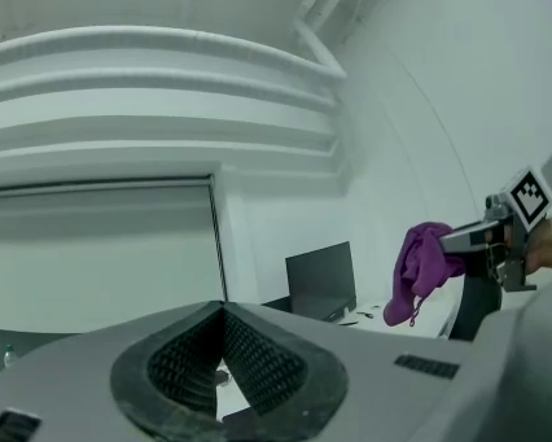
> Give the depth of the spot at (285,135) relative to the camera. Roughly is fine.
approx. 134 centimetres
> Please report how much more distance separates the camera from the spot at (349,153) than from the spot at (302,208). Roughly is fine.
approx. 23 centimetres
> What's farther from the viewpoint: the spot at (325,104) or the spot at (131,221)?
the spot at (325,104)
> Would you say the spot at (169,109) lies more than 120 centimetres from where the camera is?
no
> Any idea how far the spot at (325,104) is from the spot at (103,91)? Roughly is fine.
approx. 132 centimetres
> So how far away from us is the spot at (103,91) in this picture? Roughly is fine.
approx. 65 centimetres
